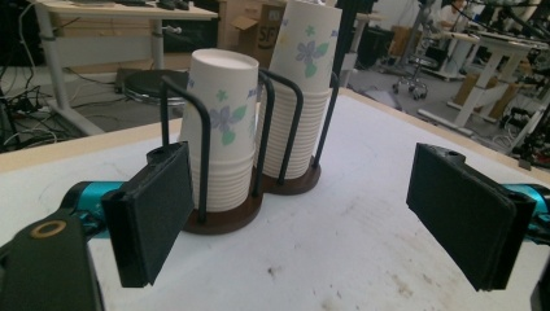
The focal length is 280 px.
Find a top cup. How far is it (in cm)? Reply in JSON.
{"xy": [302, 60], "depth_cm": 26.5}
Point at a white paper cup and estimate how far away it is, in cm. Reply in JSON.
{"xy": [222, 83], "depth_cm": 20.8}
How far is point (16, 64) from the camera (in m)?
1.935
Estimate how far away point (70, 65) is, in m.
1.472
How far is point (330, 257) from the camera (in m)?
0.260
